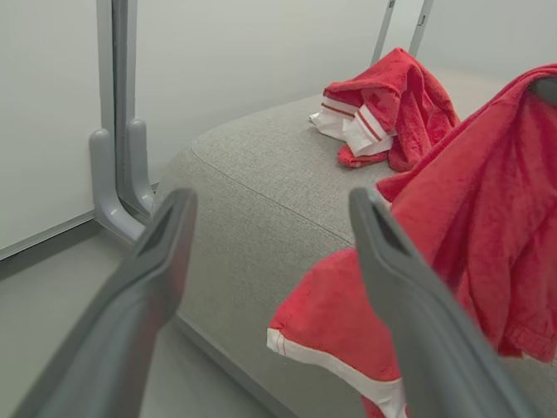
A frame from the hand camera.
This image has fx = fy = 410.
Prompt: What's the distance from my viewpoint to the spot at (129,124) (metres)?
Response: 0.731 m

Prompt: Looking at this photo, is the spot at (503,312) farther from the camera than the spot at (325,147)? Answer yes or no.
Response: no

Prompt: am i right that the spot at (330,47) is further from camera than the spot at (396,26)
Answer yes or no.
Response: no

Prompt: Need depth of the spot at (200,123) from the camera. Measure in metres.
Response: 0.882 m

